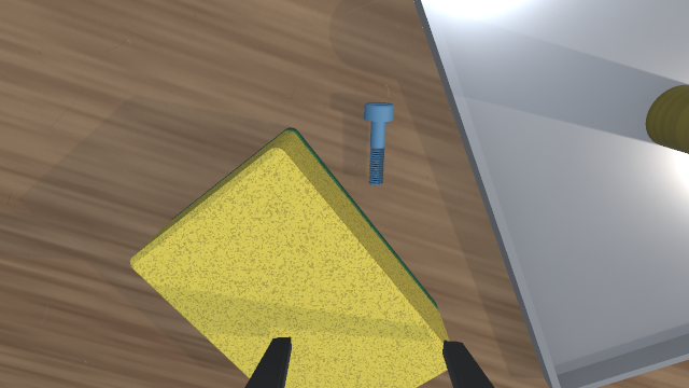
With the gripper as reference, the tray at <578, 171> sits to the right.
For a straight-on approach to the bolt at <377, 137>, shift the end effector 0.2 inches right and 2.7 inches up.
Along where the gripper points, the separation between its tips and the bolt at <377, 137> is 1.4 inches.
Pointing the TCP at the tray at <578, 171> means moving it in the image up.
